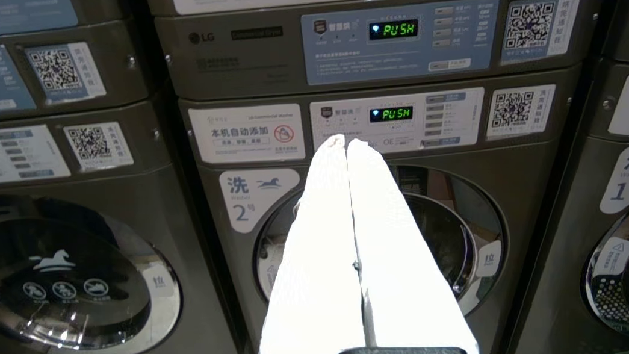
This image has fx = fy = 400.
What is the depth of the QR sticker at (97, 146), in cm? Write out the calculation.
True size ≈ 9.4 cm
Endpoints: (72, 149), (126, 143)
Size in the image = √((126 - 72)² + (149 - 143)²) = 54 px
Distance = focal length × true size / size in the image = 400 × 9.4 / 54 = 69.6 cm
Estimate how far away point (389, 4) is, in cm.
55.3
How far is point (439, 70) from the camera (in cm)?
60.7
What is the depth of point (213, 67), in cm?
61.0
